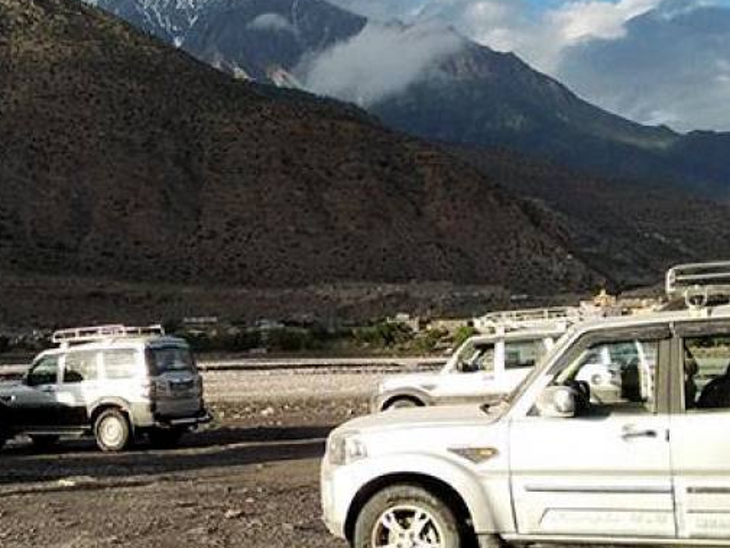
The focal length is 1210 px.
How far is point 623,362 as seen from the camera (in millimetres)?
7563

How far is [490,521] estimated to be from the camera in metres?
7.39

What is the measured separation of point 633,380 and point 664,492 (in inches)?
30.0

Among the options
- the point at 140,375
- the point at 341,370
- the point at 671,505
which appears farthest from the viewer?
the point at 341,370

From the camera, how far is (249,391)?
32.5 metres

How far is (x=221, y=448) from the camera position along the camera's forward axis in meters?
19.2

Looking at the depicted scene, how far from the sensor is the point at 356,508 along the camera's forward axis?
781 centimetres

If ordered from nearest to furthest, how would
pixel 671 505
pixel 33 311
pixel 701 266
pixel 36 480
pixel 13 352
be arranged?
pixel 671 505
pixel 701 266
pixel 36 480
pixel 13 352
pixel 33 311

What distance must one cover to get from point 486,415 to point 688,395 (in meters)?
1.29

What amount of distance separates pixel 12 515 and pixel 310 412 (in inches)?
551

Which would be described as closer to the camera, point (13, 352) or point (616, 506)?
point (616, 506)

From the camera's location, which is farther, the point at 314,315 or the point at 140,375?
the point at 314,315

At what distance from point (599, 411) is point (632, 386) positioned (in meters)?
0.28

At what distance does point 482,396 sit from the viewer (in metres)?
17.7

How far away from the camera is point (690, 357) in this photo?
7.23 meters

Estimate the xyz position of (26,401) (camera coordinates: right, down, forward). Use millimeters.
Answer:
(-5434, 2053, 19980)

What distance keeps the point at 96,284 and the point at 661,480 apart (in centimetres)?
7156

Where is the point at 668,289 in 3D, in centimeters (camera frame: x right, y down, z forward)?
(196, 10, 774)

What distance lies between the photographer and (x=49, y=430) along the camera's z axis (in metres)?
19.9

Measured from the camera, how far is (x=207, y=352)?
5707cm

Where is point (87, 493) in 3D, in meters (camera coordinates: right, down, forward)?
(-3.08, 2.45, 13.75)

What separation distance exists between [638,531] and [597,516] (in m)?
0.25

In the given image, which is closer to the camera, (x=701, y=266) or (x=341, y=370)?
(x=701, y=266)
